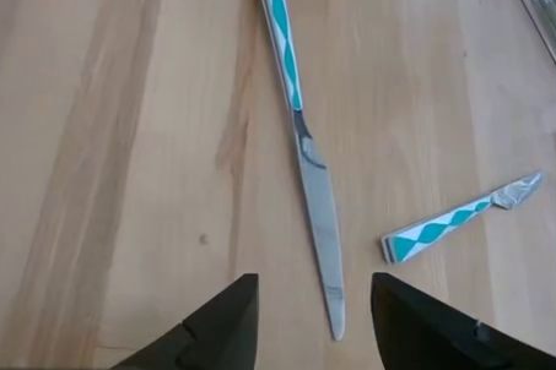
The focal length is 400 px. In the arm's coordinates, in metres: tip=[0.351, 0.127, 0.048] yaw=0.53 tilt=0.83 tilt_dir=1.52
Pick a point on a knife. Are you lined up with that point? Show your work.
Knife: at (305, 158)
Where the gripper would land if lowered vertically: (229, 304)
Gap right in the picture ≈ 0.035 m
Gap up in the picture ≈ 0.070 m
Picture right, in the arm's axes = (cos(yaw), sin(yaw)) = (cos(0.53), sin(0.53)) = (0.863, 0.506)
Picture up, in the arm's axes = (-sin(yaw), cos(yaw)) = (-0.506, 0.863)
Move = gap right × picture right + gap up × picture up = 0.035 × (0.863, 0.506) + 0.070 × (-0.506, 0.863) = (-0.005, 0.078) m
Target = tip + move = (0.351, 0.127) + (-0.005, 0.078) = (0.346, 0.205) m
Length of the move = √((-0.005)² + 0.078²) = 0.078 m
Lined up (within 0.02 m)? 0.078 ≥ 0.02, so no
